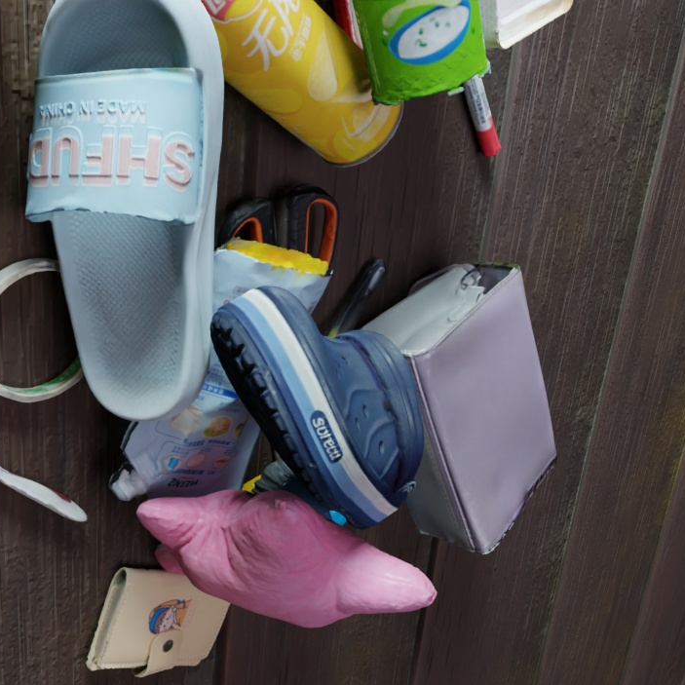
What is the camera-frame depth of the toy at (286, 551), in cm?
58.0
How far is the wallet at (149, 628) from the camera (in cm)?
67.3
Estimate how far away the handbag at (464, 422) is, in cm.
74.3
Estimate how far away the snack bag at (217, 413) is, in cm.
57.1
